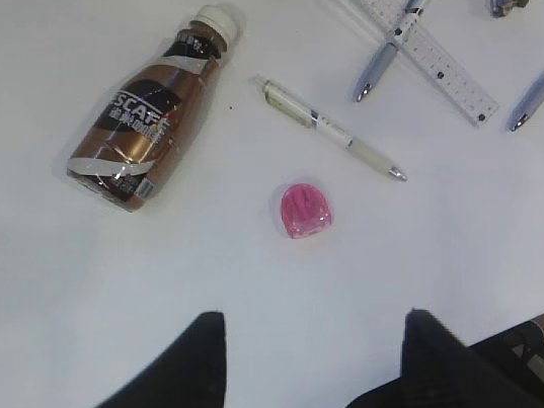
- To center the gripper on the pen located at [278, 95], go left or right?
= left
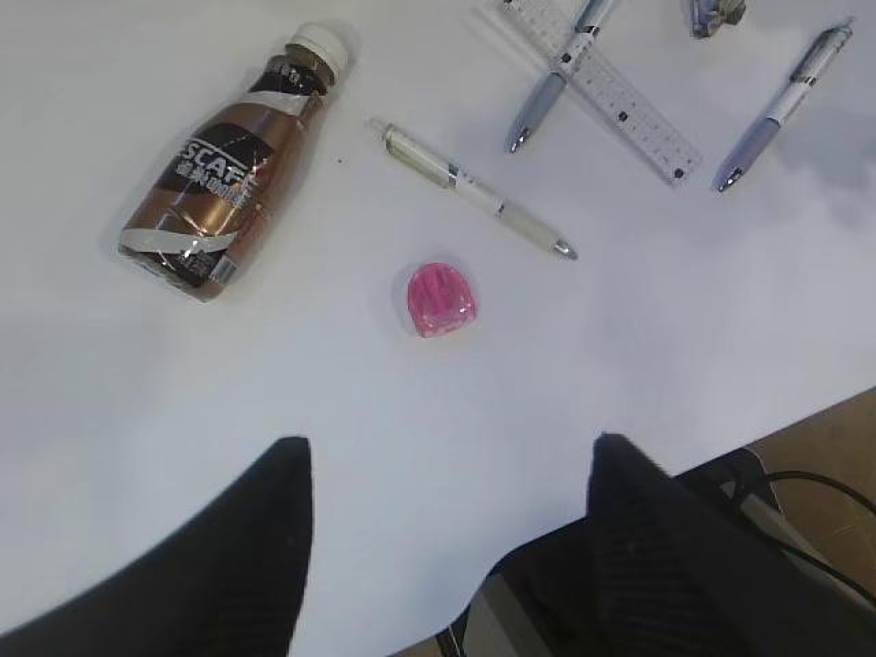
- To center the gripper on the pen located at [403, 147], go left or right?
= left
